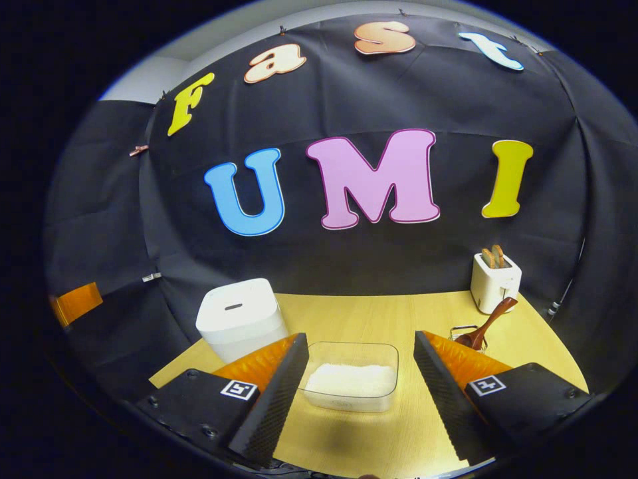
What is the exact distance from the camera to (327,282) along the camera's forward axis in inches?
30.85

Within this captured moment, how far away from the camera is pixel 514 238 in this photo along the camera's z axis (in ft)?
1.667

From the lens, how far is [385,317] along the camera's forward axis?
63.2cm

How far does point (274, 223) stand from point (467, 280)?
718mm

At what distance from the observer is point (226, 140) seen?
61.8 centimetres

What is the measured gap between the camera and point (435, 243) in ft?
1.985

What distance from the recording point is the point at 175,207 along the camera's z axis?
0.730 m

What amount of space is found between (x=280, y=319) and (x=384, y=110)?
25.89 inches

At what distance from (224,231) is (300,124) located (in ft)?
1.624

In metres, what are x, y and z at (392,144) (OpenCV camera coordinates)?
(0.186, -0.292, 0.499)

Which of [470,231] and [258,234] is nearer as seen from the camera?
[470,231]

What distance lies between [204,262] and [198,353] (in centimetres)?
44.0

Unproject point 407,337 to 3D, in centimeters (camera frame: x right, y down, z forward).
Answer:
(23.9, 31.3, 50.6)

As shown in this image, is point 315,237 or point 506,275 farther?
point 315,237

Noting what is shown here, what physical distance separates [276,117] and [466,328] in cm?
82.8

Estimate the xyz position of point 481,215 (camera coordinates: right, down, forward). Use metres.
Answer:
(0.497, -0.089, 0.525)

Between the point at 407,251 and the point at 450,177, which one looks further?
the point at 407,251

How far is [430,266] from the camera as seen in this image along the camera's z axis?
0.644m

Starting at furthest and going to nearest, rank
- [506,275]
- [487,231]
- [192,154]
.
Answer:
[192,154] > [487,231] > [506,275]

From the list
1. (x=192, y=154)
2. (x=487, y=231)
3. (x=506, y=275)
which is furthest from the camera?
(x=192, y=154)

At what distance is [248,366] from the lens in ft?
0.316

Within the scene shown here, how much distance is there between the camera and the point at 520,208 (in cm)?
46.4

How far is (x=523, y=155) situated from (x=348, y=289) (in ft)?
2.706
